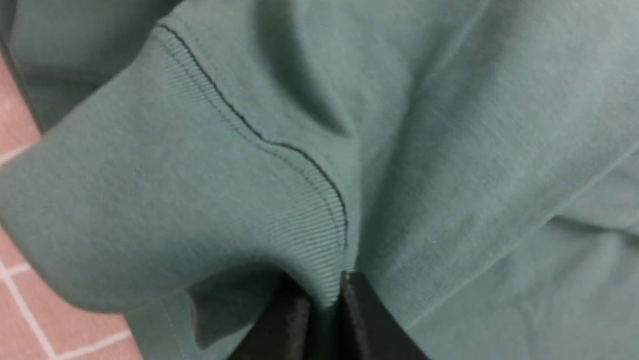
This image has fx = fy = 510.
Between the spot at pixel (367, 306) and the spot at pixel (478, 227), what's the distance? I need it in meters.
About 0.070 m, straight-line.
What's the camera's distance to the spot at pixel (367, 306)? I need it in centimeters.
The spot at pixel (367, 306) sits about 9.7 cm away.
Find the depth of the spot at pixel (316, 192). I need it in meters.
The depth is 0.109 m.
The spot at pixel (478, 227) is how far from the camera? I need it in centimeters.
I'd say 15.5 cm.
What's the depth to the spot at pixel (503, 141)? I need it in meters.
Close to 0.152 m.
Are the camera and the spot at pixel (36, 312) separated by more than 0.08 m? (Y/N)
Y
